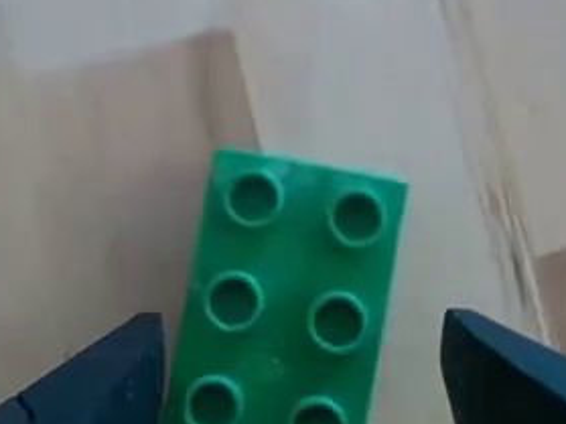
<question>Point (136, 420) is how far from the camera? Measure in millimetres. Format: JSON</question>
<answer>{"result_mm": 86}</answer>
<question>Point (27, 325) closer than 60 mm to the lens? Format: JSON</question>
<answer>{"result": false}</answer>
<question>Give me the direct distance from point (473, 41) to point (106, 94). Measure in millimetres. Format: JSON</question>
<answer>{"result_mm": 71}</answer>
